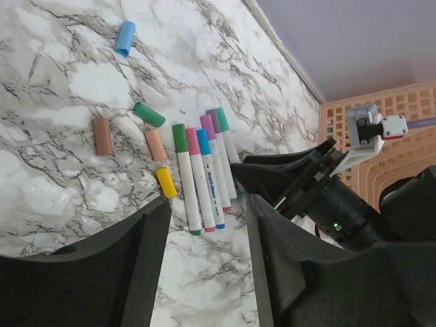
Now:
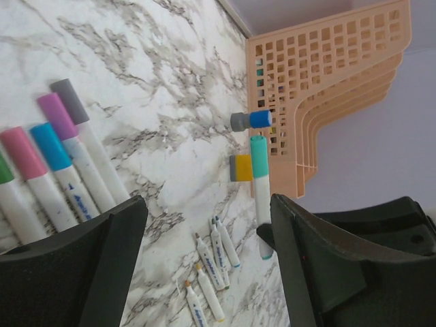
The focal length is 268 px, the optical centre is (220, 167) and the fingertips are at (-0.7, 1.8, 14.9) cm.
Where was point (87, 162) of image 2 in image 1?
[217, 155]
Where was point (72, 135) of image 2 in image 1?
[213, 138]
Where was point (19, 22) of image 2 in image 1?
[199, 79]
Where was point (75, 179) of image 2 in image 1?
[210, 162]
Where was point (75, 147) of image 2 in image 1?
[213, 145]
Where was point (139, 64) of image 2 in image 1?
[247, 109]
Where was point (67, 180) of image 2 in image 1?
[207, 162]
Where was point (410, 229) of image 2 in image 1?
out of view
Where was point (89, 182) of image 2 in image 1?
[216, 167]
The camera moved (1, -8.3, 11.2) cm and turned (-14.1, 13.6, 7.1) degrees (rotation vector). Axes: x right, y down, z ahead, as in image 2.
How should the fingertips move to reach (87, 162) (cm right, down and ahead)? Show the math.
Match in image 1: (217, 155)
Lens distortion: small
With the camera's turn undone = (217, 155) rotated by (14.1, -13.6, -7.1) degrees = (144, 90)
Parallax in y = 90 − 162 = -72 px
Pixels from centre = 90 − 167 = -77 px
Depth = (focal length × move down − pixels from centre × move ahead) ÷ parallax = (268 × (-8.3) − (-77) × 11.2) ÷ (-72) = (-2224.4 − (-862.4)) ÷ (-72) = -1362 ÷ (-72) = 18.9 cm
Right of the camera = (x − centre x) × depth ÷ focal length = (87 − 220) × 18.9 ÷ 268 = -9.4 cm
Down from the camera = (y − centre y) × depth ÷ focal length = (162 − 167) × 18.9 ÷ 268 = -0.4 cm
Offset = (right, down, depth) − fingertips = (-9.4, -0.4, 18.9) − (-0.7, 1.8, 14.9) = (-8.7, -2.2, 4.0) cm
Between the fingers? no
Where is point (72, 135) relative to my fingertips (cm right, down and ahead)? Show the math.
Match in image 1: (213, 138)
Lens distortion: small
With the camera's turn undone = (213, 138) rotated by (14.1, -13.6, -7.1) degrees = (137, 71)
Parallax in x = 137 − 72 = 65 px
Pixels from centre = 137 − 220 = -83 px
Depth = (focal length × move right − pixels from centre × move ahead) ÷ parallax = (268 × 1 − (-83) × 11.2) ÷ 65 = (268 − (-929.6)) ÷ 65 = 1197.6 ÷ 65 = 18.4 cm
Right of the camera = (x − centre x) × depth ÷ focal length = (72 − 220) × 18.4 ÷ 268 = -10.2 cm
Down from the camera = (y − centre y) × depth ÷ focal length = (135 − 167) × 18.4 ÷ 268 = -2.2 cm
Offset = (right, down, depth) − fingertips = (-10.2, -2.2, 18.4) − (-0.7, 1.8, 14.9) = (-9.5, -4.0, 3.5) cm
Between the fingers? no
